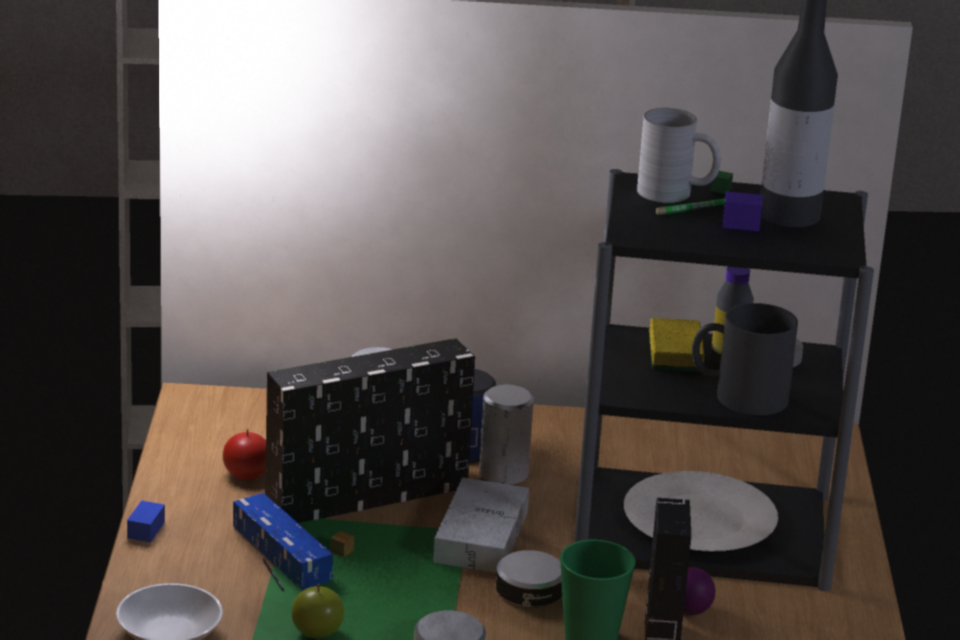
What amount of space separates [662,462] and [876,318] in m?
2.628

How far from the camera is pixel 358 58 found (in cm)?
338.6

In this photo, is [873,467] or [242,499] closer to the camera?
[242,499]

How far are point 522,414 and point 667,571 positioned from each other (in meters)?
0.425

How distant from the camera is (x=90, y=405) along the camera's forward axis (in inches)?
211.54

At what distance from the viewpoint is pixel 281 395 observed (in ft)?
10.300

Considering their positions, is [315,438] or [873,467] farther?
[873,467]

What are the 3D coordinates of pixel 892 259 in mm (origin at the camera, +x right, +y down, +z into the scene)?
(1023, -150, 6250)

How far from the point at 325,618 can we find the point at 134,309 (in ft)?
5.803

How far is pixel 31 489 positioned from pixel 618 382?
87.15 inches

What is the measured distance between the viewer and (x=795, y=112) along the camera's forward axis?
2991mm

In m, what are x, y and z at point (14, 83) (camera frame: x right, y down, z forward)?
(-1.144, -0.581, 6.191)

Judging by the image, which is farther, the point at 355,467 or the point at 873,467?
the point at 873,467

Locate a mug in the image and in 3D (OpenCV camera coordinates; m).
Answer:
(753, 358), at (0.330, 0.046, 3.041)

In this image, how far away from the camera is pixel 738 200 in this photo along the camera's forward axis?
302.9 centimetres

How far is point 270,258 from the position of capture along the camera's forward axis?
3523mm

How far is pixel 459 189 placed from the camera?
3467 mm

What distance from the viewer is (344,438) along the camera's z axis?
3203 millimetres
